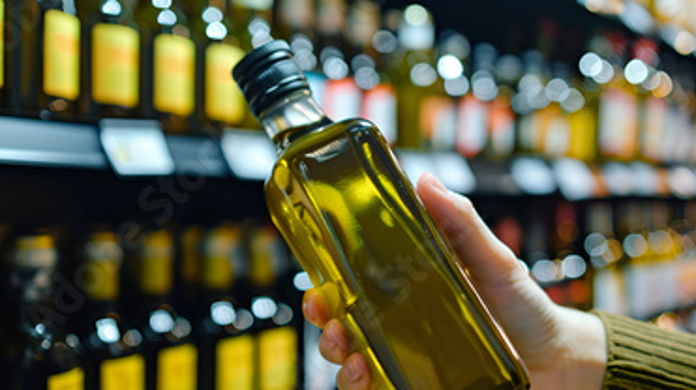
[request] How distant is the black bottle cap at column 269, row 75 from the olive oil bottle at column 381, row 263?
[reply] Approx. 12.0 cm
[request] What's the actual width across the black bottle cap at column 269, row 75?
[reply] Approx. 3.4 cm
